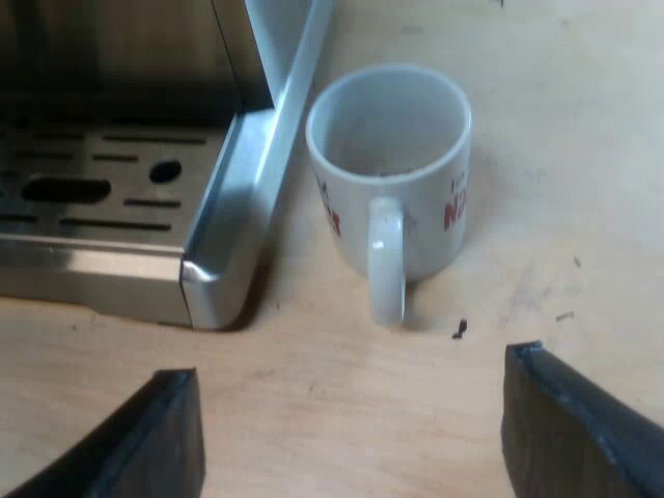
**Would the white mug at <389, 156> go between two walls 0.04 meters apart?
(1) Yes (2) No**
(2)

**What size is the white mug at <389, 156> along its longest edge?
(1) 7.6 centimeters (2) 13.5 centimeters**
(2)

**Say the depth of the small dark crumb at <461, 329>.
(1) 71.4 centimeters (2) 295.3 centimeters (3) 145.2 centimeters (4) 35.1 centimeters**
(4)

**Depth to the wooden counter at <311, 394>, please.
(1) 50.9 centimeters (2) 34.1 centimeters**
(2)

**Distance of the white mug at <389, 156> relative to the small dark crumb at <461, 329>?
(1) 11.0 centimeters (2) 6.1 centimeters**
(1)

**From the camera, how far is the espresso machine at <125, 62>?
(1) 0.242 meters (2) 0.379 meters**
(2)

